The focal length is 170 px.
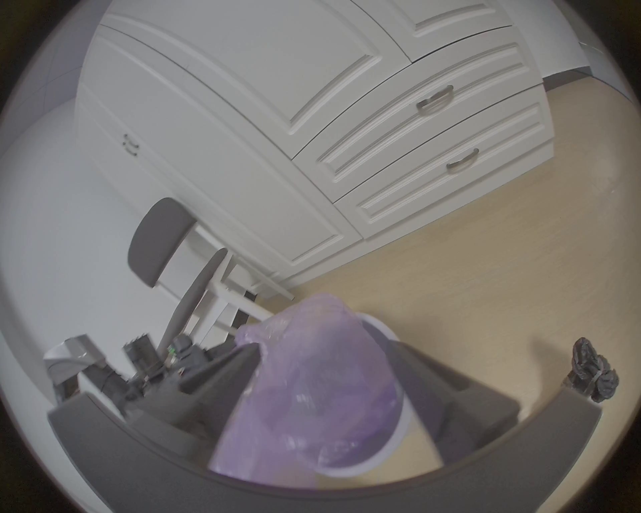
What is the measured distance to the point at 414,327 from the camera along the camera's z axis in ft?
1.28

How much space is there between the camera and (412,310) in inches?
16.59

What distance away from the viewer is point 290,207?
1.869 ft

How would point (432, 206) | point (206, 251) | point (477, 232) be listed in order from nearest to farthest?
point (477, 232) → point (432, 206) → point (206, 251)

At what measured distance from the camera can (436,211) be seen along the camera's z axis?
500mm

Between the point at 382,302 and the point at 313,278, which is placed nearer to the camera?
the point at 382,302

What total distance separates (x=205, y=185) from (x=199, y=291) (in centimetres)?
41.3

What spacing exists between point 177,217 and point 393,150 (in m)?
0.80

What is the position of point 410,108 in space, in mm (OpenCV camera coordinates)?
(214, -352, 302)

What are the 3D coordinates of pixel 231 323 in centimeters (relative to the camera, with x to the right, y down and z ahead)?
(-59.4, 44.8, 104.6)

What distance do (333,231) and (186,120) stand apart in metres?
0.62

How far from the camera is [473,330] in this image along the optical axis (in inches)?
10.99

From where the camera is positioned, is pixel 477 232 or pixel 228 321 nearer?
pixel 477 232

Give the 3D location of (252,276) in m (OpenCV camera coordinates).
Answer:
(-0.370, 0.104, 0.911)

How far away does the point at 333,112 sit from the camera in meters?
0.34

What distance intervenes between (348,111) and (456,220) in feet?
1.49

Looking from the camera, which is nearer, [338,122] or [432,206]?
[338,122]

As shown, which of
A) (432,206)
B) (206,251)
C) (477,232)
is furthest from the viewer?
(206,251)

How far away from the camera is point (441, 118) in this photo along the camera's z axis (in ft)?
0.98

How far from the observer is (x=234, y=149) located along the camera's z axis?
43.4 centimetres

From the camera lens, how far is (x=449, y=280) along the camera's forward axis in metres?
0.39

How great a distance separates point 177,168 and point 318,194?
54.2 cm

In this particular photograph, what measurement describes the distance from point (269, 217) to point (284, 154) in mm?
241
